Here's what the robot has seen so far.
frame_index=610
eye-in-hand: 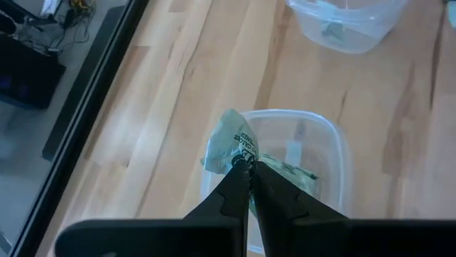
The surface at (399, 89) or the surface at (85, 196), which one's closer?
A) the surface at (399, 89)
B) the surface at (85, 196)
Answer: A)
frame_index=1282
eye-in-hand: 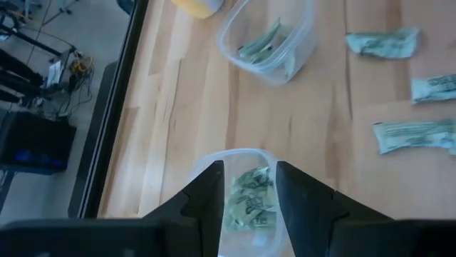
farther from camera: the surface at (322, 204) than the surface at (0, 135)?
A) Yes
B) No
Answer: B)
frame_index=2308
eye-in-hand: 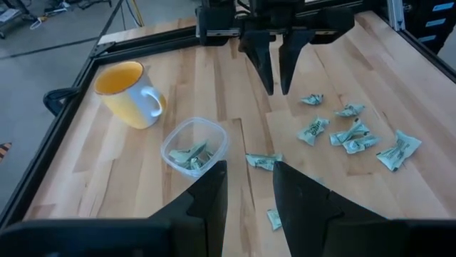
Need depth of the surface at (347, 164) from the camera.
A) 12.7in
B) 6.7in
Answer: A)
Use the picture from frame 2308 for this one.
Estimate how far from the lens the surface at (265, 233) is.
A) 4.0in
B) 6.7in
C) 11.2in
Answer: C)
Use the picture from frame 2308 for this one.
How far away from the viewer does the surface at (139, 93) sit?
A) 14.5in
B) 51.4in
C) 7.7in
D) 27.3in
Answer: A)
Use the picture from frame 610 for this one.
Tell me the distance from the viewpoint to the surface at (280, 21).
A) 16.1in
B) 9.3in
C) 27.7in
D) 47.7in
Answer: B)
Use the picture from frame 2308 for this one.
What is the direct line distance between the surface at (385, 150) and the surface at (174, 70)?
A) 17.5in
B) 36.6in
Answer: A)
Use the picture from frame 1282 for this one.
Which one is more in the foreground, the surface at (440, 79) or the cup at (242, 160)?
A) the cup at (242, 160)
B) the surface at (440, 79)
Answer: B)
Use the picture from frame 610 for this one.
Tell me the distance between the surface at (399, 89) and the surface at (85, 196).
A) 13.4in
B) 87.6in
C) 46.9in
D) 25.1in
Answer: A)
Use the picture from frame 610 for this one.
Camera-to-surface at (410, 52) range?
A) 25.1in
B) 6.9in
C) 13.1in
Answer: B)
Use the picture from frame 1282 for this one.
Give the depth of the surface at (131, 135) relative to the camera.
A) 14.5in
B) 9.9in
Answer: A)
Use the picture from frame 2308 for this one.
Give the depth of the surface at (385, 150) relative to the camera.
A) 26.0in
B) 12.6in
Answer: B)
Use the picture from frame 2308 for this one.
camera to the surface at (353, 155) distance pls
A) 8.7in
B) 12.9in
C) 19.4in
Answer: B)
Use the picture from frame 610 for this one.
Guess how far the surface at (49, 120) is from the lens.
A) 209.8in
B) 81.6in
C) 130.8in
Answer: B)
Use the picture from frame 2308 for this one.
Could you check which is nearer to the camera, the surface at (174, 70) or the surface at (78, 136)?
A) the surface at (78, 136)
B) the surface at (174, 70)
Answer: A)
